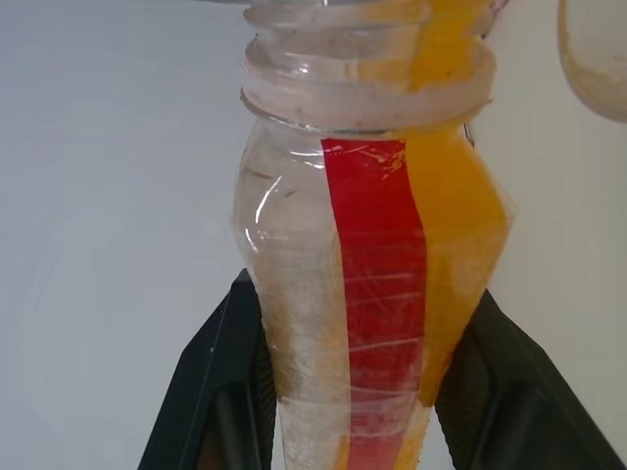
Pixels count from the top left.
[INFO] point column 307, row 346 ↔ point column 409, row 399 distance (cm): 2
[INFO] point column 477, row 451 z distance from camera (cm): 7
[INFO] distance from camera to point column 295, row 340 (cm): 7
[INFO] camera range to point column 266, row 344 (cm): 7
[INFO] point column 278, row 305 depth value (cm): 6
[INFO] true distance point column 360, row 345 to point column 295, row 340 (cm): 1
